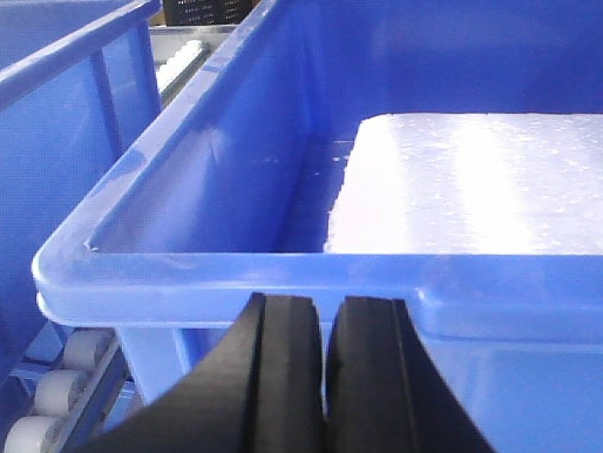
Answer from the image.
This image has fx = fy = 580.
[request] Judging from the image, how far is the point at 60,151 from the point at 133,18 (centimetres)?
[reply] 15.7
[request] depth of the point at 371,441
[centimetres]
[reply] 7.6
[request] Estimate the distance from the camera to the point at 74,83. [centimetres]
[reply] 42.1
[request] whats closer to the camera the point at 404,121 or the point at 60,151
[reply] point at 60,151
